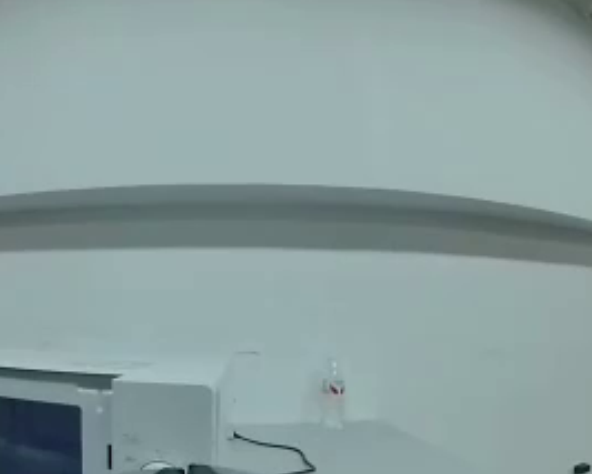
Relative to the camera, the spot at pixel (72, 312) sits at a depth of 87.7 centimeters.
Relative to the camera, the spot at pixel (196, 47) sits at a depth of 110.4 centimeters.
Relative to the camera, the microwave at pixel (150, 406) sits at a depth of 20.1 centimeters.
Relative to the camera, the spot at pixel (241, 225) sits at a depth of 108.6 centimeters.
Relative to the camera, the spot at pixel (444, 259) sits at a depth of 123.2 centimeters.
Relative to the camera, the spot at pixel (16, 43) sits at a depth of 97.4 centimeters.
